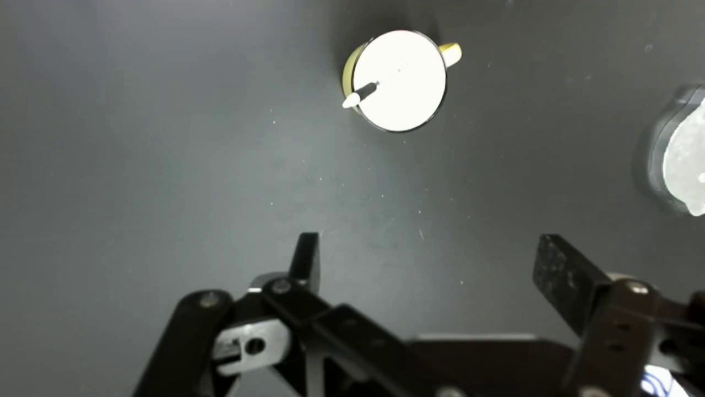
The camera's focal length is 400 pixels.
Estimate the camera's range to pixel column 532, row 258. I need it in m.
roughly 0.593 metres

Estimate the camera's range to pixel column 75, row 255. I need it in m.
roughly 0.457 metres

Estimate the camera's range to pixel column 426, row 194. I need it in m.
roughly 0.525 metres

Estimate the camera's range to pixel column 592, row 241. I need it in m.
roughly 0.608 metres

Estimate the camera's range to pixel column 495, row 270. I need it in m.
roughly 0.586 metres

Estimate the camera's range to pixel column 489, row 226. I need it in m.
roughly 0.560 metres

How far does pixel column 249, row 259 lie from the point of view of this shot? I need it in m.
roughly 0.502 metres

